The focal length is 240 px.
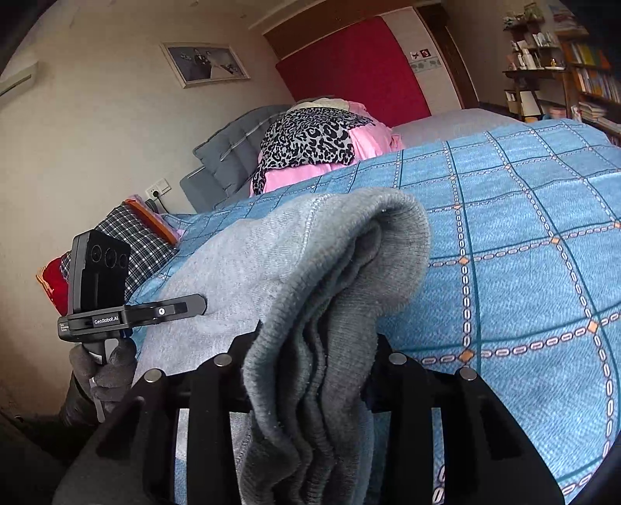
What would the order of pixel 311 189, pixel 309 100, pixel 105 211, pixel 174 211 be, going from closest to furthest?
1. pixel 311 189
2. pixel 105 211
3. pixel 174 211
4. pixel 309 100

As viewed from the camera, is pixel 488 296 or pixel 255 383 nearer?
pixel 255 383

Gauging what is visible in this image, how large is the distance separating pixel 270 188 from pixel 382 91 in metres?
2.731

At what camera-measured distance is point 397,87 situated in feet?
8.380

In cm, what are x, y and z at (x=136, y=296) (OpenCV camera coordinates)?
(-58.2, 14.2, 65.0)

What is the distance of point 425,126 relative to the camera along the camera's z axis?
172.6cm

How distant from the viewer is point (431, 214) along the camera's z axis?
0.348 m

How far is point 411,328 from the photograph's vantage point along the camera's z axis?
0.210 metres

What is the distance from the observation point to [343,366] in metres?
0.077

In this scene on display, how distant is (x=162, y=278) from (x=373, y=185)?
68.1cm

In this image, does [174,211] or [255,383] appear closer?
[255,383]

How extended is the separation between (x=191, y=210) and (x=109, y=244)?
1451mm

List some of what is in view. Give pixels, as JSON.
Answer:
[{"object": "bed", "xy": [524, 233]}]

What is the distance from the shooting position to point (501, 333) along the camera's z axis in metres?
0.146

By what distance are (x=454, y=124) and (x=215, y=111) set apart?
206.8 cm

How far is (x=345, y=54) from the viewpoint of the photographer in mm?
2486

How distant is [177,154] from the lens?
1.419 m

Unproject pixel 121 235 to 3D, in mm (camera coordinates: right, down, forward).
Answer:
(-739, -74, 729)
